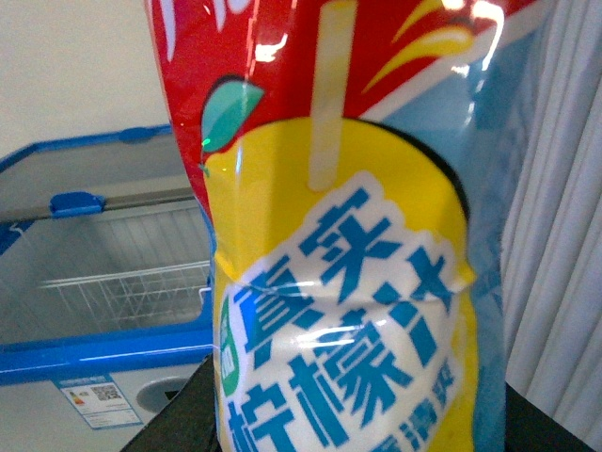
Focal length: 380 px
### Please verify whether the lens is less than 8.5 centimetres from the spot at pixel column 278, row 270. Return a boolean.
true

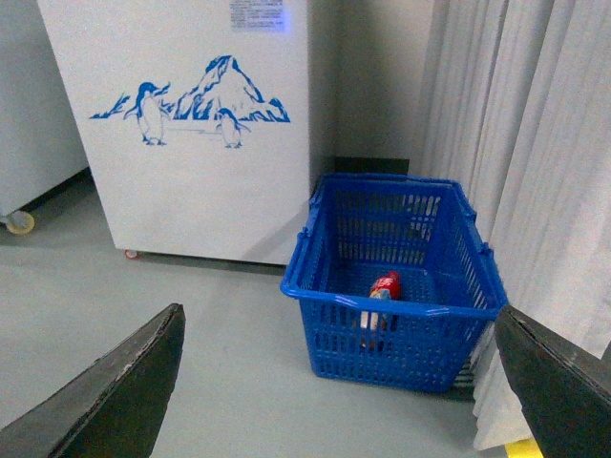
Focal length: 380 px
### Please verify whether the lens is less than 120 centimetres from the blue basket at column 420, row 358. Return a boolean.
true

